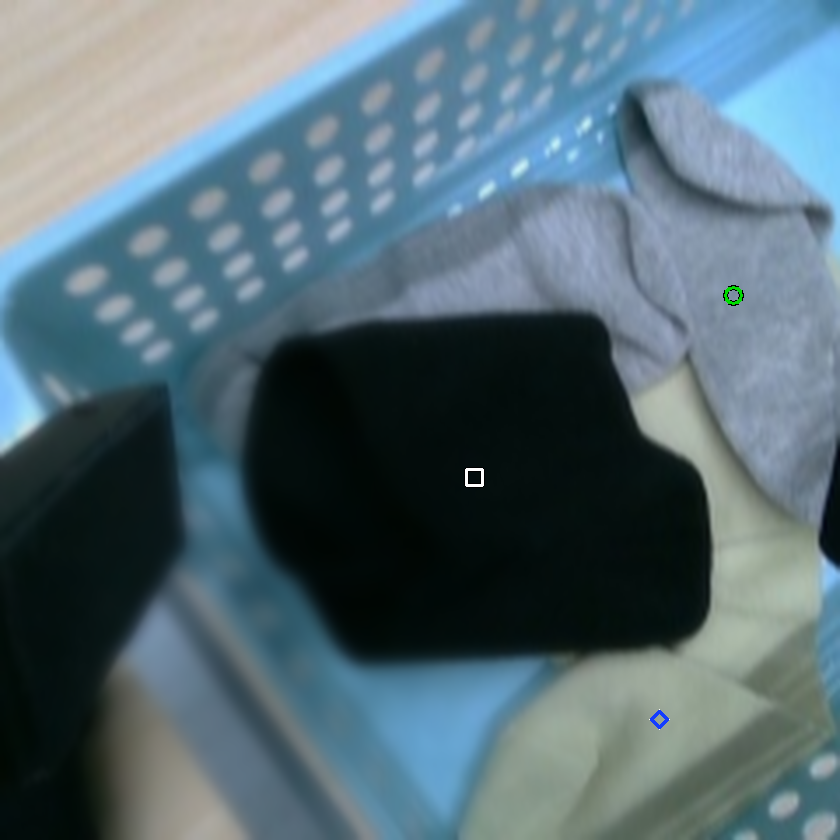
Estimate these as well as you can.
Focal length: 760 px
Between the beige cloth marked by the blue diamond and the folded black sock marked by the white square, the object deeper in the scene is the beige cloth.
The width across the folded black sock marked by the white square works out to 4.6 inches.
